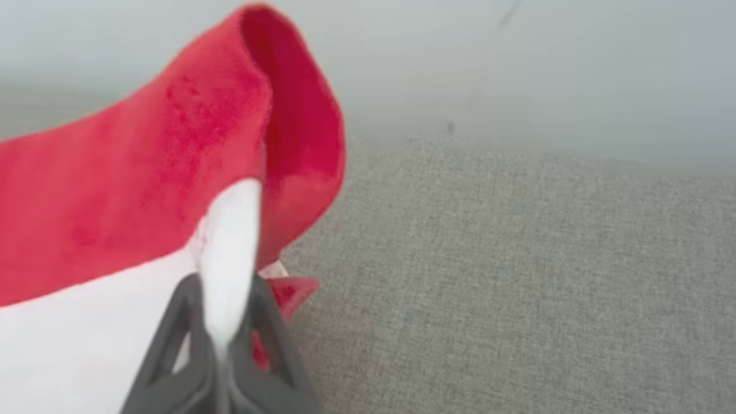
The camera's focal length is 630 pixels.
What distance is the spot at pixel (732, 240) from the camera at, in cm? ~25.9 cm.
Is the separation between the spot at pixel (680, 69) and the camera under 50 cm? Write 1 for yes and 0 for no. 1
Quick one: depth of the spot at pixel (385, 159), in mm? ~308 mm.
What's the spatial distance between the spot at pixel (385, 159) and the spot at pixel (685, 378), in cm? ~15.1 cm.
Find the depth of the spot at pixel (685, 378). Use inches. ~8.6 in.
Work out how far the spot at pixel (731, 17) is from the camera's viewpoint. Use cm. ~32.0 cm.
